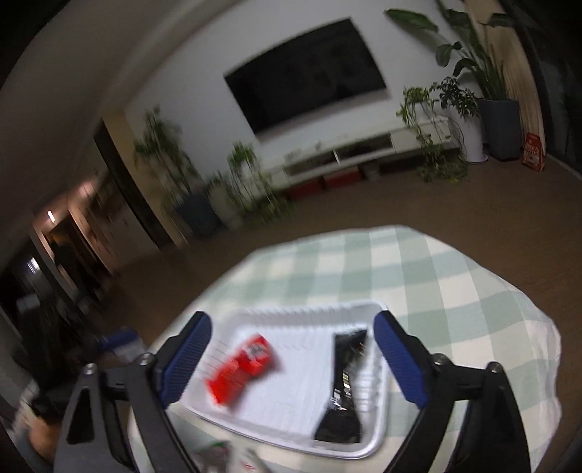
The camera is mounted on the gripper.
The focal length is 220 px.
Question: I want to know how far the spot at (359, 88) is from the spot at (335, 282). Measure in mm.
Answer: Around 1970 mm.

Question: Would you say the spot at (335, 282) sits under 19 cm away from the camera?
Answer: Nope

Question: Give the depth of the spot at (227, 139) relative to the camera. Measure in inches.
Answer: Around 81.9 in.

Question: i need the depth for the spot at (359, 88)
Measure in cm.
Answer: 153.1 cm or so.

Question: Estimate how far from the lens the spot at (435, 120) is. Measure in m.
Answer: 1.292 m from the camera.

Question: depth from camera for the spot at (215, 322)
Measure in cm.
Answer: Somewhere near 42.4 cm.

